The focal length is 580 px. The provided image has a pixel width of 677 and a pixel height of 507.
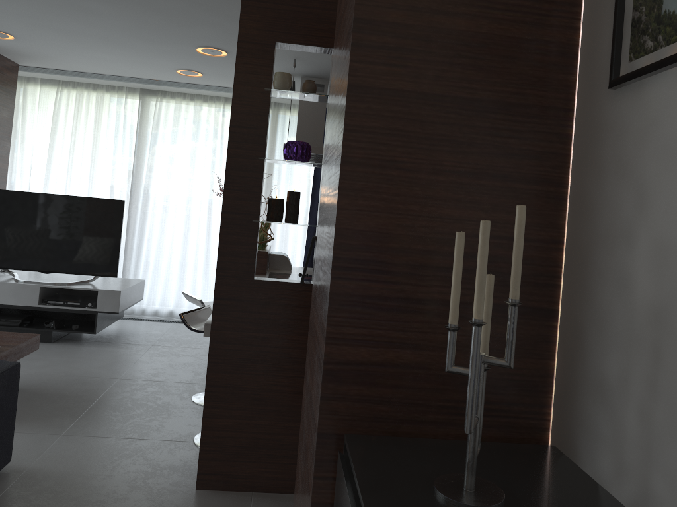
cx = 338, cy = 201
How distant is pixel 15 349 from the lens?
3584 millimetres

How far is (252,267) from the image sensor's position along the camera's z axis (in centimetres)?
272

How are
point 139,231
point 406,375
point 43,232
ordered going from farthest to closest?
point 139,231
point 43,232
point 406,375

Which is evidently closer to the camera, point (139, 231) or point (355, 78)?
point (355, 78)

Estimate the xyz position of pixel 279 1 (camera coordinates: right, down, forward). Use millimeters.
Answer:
(-279, -944, 2753)

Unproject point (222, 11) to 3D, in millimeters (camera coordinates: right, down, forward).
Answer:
(-743, -1218, 3741)

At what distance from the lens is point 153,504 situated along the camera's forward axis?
99.0 inches

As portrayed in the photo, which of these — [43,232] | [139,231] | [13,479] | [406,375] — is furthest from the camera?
[139,231]

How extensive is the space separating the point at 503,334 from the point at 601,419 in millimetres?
217

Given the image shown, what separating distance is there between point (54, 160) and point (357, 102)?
20.9 feet

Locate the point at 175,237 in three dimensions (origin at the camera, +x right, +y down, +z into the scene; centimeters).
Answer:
(-184, 41, 661)

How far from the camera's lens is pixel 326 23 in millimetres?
2771

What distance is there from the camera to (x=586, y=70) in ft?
3.53

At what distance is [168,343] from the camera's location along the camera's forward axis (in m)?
5.42

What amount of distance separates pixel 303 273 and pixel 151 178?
14.4 feet

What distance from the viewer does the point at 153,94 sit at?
6.63 meters

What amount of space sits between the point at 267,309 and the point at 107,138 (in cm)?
464

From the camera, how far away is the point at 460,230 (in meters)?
1.08

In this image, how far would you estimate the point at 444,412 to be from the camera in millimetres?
1070

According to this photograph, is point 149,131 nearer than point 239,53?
No

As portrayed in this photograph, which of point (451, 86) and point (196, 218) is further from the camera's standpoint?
point (196, 218)

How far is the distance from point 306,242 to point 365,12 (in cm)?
569

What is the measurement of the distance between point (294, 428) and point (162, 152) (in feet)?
15.1
